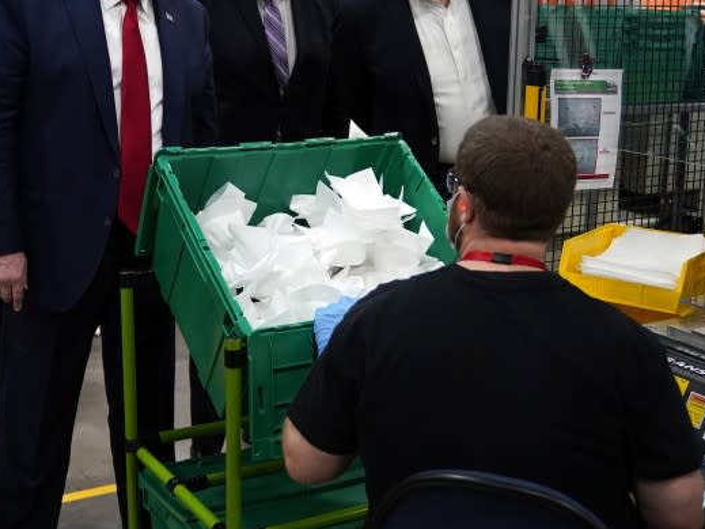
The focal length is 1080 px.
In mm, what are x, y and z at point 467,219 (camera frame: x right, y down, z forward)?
(158, -61, 1477)

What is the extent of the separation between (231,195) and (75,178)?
44 cm

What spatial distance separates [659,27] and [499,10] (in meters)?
0.63

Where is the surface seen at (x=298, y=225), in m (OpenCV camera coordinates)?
(-0.11, -0.08, 2.26)

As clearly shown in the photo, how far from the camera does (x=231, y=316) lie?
1837 millimetres

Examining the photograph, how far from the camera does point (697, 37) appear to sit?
2478mm

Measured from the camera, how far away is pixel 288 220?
2.19 metres

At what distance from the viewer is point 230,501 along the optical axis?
2015 mm

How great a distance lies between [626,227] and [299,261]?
0.70 meters

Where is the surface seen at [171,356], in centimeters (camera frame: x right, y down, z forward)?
(-44, 23, 271)

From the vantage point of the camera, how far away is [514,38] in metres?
2.44

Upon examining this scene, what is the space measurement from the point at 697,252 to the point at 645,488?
75 centimetres

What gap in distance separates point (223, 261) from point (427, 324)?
2.41 ft

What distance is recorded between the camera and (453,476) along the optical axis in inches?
49.1

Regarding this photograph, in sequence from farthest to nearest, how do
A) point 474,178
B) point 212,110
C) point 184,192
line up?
point 212,110 > point 184,192 > point 474,178

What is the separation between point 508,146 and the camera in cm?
142

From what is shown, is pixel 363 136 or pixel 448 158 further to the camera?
pixel 448 158

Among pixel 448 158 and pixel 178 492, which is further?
pixel 448 158

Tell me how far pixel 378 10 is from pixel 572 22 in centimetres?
71

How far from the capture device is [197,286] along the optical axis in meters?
2.00

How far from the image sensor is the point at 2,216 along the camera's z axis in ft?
7.70

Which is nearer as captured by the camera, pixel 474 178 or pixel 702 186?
pixel 474 178

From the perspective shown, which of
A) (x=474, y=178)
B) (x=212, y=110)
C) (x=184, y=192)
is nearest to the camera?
(x=474, y=178)
